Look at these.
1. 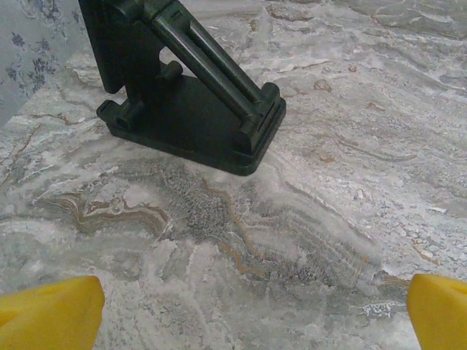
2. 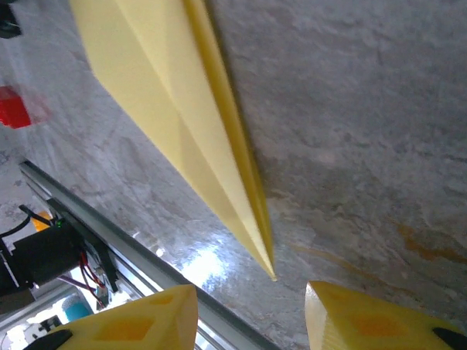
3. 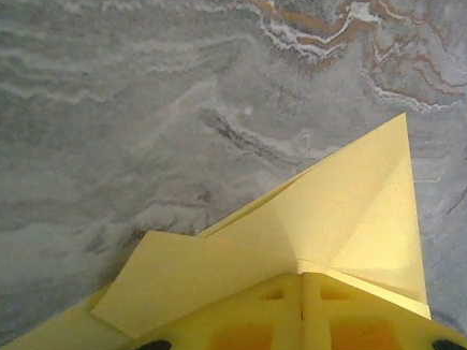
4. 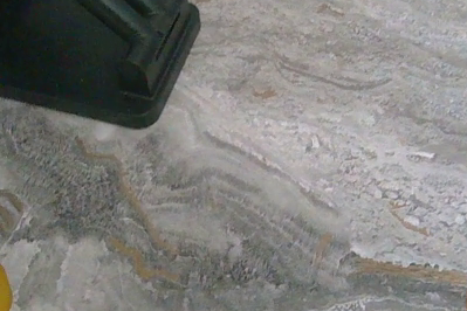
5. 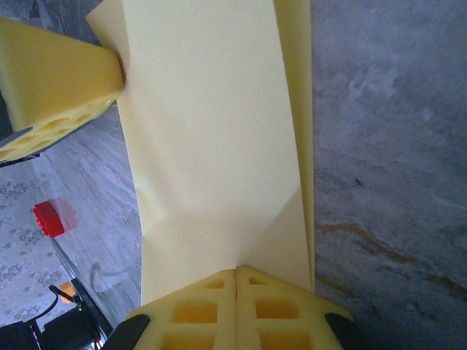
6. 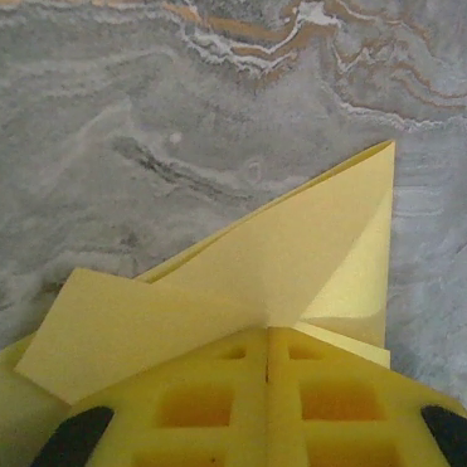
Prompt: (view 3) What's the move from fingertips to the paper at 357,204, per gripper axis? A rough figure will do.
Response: right 14 mm / up 14 mm / forward 17 mm

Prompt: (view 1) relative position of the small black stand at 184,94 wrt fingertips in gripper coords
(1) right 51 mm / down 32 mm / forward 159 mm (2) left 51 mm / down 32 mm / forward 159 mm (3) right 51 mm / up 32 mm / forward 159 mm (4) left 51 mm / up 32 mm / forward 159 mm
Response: (4) left 51 mm / up 32 mm / forward 159 mm

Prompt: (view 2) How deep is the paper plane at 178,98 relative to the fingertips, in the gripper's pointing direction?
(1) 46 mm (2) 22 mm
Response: (1) 46 mm

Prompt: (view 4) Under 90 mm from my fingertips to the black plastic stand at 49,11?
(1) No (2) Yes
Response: (1) No

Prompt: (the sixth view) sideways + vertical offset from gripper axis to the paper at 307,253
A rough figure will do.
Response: right 8 mm / up 17 mm

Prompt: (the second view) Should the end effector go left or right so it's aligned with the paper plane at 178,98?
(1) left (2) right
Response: (1) left

